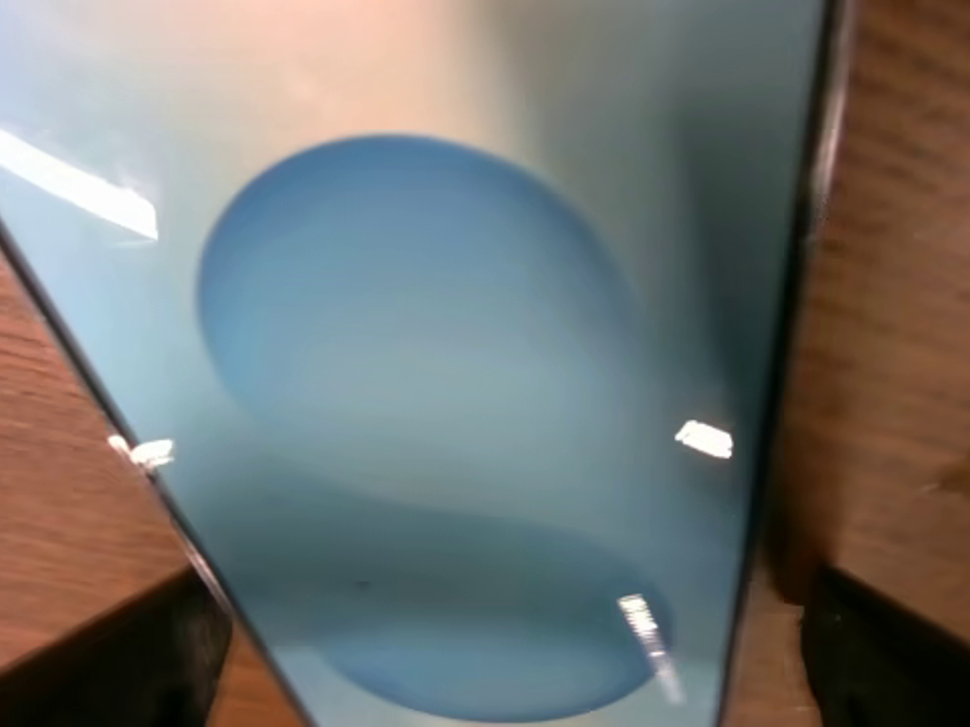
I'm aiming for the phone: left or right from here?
Left.

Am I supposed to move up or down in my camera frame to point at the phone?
Up.

